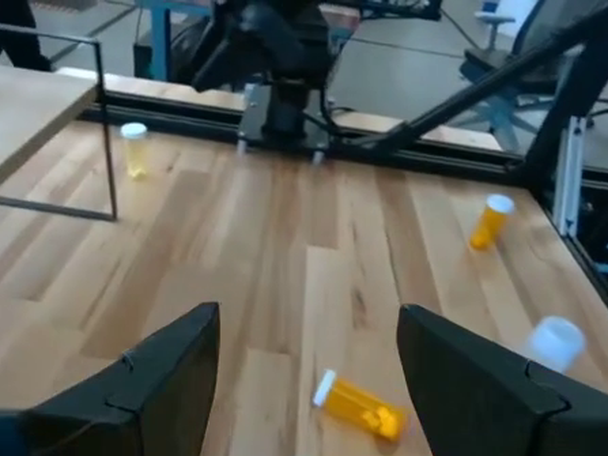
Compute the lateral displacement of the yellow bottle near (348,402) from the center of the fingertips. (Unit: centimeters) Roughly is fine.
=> right: 4 cm
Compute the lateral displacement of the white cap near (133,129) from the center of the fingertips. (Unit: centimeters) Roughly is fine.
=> left: 17 cm
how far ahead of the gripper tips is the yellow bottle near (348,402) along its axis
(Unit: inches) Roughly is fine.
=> 6 in
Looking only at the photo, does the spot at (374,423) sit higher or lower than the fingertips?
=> lower
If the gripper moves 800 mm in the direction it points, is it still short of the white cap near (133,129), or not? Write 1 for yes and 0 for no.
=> 0
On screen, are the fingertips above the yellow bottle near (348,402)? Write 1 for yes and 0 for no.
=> 1
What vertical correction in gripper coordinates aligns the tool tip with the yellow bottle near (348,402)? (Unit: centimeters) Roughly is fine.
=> down: 15 cm
